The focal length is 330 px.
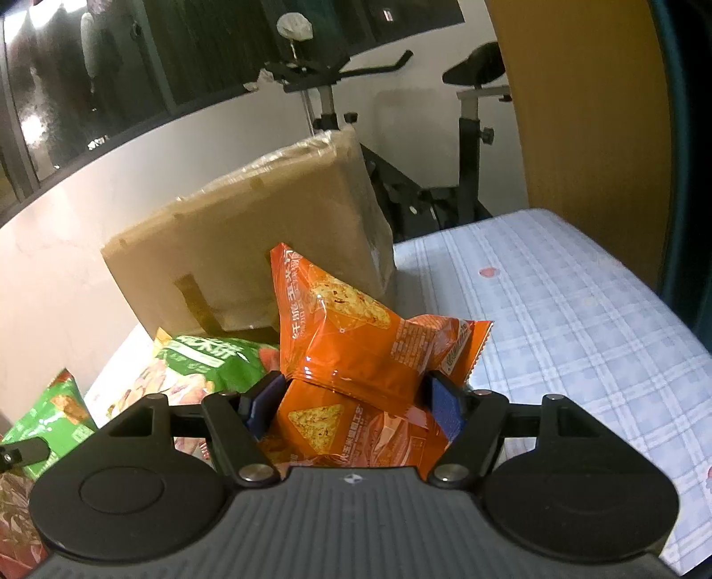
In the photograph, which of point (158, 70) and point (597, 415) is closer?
point (597, 415)

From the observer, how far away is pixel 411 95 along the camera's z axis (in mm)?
1214

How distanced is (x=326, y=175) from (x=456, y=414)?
0.199 meters

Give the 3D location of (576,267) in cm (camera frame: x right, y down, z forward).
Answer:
(29.2, -3.9, 36.6)

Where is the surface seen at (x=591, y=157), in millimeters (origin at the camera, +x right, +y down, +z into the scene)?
(426, -250, 445)

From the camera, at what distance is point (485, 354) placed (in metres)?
0.309

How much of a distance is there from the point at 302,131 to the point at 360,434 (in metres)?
1.697

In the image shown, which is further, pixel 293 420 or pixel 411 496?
pixel 293 420

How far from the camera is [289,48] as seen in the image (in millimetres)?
1386

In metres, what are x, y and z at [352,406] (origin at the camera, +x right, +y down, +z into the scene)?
(-0.001, 0.038, 0.109)

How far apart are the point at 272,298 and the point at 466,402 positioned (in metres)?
0.234

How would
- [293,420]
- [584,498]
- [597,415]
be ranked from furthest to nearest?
1. [597,415]
2. [293,420]
3. [584,498]

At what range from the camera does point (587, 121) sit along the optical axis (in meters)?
0.415

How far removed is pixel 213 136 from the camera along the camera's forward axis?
1.231m

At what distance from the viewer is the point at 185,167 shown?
1.178 metres

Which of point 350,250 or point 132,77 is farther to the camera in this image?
point 132,77

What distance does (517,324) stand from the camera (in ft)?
1.072

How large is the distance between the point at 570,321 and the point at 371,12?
1510 mm

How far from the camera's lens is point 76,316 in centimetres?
92.7

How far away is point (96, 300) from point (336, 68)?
126.8cm

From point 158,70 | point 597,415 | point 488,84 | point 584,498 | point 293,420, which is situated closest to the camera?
point 584,498

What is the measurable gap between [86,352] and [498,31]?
1.595 m

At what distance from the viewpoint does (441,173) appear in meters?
1.371
